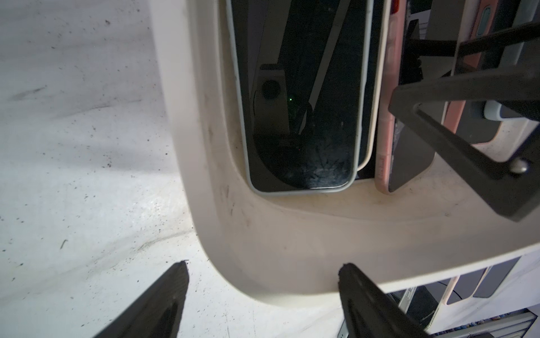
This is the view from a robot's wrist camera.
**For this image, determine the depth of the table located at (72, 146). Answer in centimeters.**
11.3 centimeters.

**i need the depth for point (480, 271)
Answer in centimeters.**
29.6 centimeters.

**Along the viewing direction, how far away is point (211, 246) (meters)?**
0.068 meters.

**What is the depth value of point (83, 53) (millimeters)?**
102 millimeters.

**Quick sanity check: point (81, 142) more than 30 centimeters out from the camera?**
No.

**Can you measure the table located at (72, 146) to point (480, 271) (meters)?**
0.515 meters.

